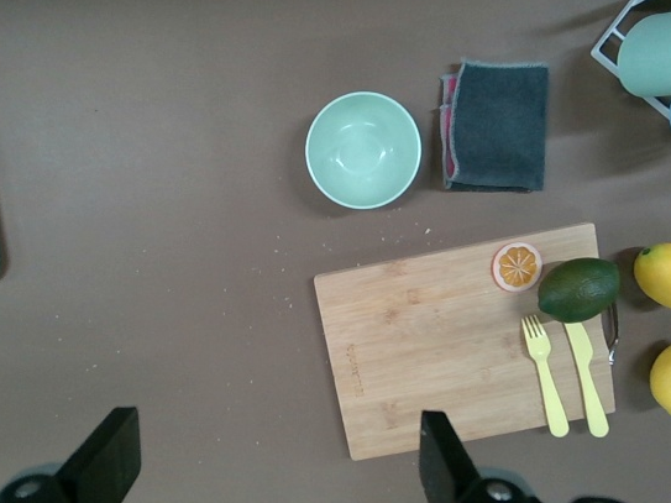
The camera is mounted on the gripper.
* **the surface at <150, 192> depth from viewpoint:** 0.549 m
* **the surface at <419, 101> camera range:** 0.541 m
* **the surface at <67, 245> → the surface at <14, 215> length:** 0.071 m
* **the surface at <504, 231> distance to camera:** 0.566 m
